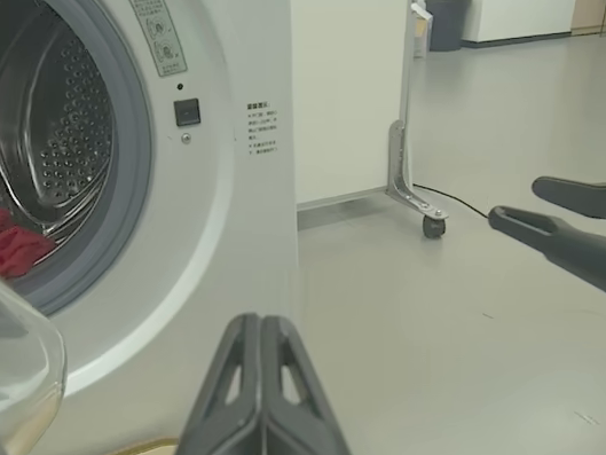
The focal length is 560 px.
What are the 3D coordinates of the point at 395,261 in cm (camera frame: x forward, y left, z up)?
(113.9, -18.1, -7.3)

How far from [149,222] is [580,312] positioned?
0.803 meters

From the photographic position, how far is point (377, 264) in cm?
113.0

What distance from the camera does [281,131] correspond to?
473 millimetres

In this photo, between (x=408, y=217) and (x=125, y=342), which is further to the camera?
(x=408, y=217)

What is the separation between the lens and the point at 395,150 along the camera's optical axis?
50.95 inches

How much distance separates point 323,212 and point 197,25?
0.947 m

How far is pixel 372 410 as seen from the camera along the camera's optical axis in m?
0.771

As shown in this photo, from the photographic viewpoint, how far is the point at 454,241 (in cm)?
121.3

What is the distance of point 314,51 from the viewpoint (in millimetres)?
1093

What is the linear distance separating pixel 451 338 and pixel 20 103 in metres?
0.714

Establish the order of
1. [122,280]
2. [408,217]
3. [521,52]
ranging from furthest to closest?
[521,52] > [408,217] > [122,280]

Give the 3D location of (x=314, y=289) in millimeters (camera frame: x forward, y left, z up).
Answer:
(1042, -19, -118)

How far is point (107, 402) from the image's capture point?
0.497 m

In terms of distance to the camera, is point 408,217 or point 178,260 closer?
point 178,260

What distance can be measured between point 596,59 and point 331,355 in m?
2.751

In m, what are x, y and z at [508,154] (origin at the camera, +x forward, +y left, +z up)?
(1.719, -0.598, 0.211)

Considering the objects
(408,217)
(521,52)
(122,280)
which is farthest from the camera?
(521,52)

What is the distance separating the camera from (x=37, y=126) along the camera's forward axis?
0.668m

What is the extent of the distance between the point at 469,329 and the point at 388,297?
0.147 metres

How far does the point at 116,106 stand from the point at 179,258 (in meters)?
0.146

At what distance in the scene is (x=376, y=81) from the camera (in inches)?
46.78

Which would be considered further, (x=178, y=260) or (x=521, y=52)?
(x=521, y=52)
